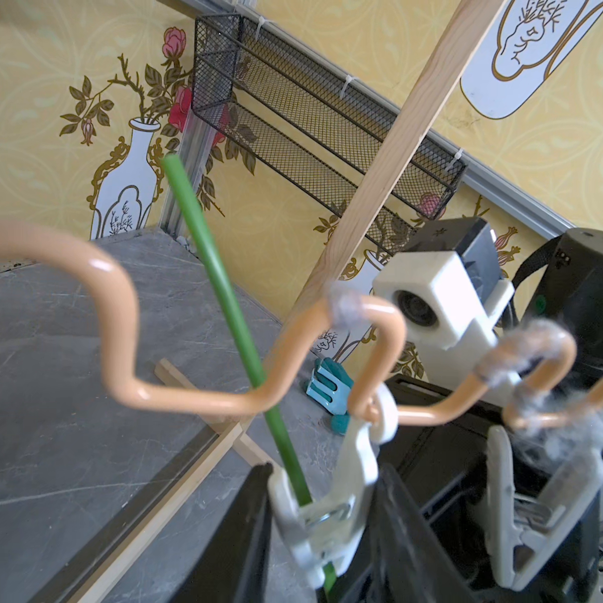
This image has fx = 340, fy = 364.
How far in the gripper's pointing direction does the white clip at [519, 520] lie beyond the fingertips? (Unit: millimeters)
11 millimeters
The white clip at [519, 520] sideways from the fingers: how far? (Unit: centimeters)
right 7.3 centimeters
